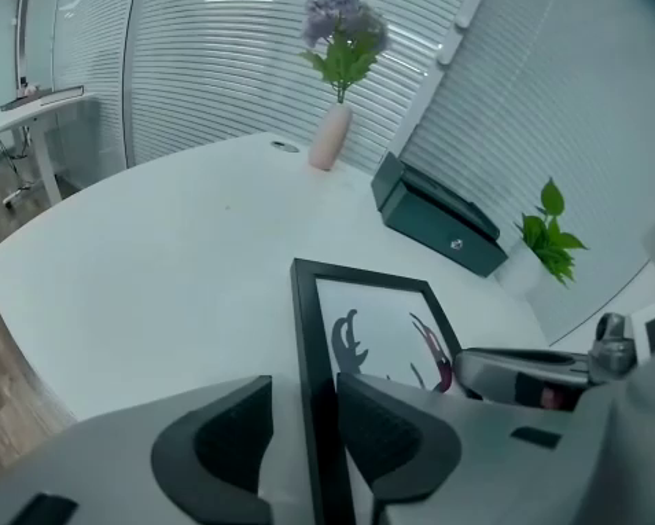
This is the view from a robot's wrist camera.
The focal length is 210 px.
Prompt: closer one? the point at <246, 450> / the point at <479, 307>
Response: The point at <246, 450>, it seems.

Prompt: closer one? the point at <214, 360> / the point at <246, 98>
Response: The point at <214, 360>, it seems.

Prompt: closer one? the point at <479, 162> / the point at <239, 303>
Response: The point at <239, 303>, it seems.

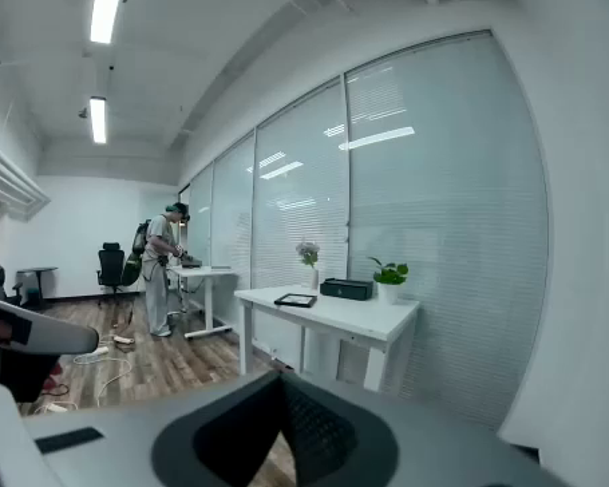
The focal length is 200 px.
Prompt: closer one? the point at <224, 313> / the point at <268, 357>
Response: The point at <268, 357>, it seems.

Prompt: closer one? the point at <228, 268> / the point at <414, 394>
Response: The point at <414, 394>, it seems.

Prompt: closer one? the point at <473, 315> / the point at <299, 130>
Response: The point at <473, 315>, it seems.

